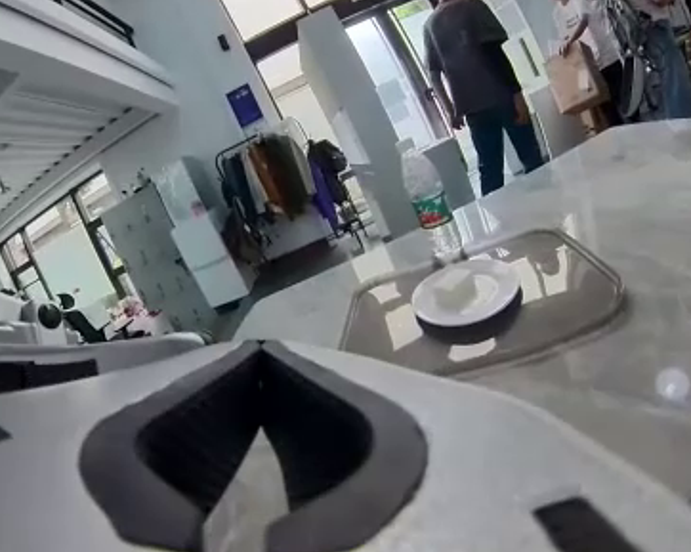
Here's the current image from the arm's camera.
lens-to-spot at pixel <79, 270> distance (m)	3.4
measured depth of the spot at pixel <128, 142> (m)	2.6
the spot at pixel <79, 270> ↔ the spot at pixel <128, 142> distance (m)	2.4
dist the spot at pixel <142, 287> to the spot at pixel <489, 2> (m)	4.8
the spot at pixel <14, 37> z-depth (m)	0.5
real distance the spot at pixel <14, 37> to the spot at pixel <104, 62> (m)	0.9
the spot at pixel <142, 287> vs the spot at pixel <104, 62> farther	spot at pixel <142, 287>
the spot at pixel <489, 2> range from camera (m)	2.0
